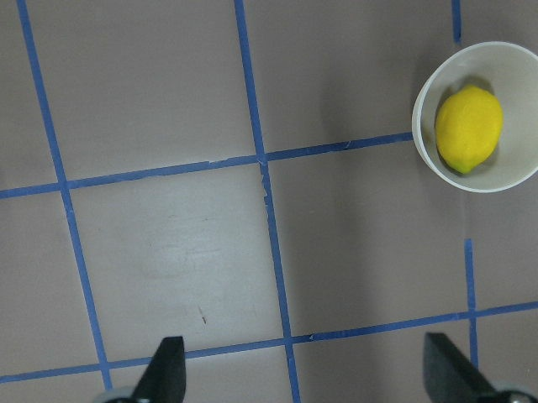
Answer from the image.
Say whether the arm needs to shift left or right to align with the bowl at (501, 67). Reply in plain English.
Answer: To center on the bowl at (501, 67), the arm must translate right.
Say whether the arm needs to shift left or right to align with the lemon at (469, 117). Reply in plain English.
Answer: To center on the lemon at (469, 117), the arm must translate right.
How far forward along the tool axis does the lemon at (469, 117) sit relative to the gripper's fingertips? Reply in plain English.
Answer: Along the gripper's pointing direction, the lemon at (469, 117) lies ahead of the fingertips by 263 mm.
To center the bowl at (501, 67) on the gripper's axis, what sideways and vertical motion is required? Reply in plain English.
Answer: Aligning the claw with the bowl at (501, 67) in the tool frame takes 234 mm right and 173 mm up.
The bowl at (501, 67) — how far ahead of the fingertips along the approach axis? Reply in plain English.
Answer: Moving straight along its axis, the tool tip reaches the level of the bowl at (501, 67) after 282 mm.
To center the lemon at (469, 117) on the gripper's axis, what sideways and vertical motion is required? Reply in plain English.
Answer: The sideways and vertical offset from the gripper's axis to the lemon at (469, 117) is 192 mm right and 119 mm up.
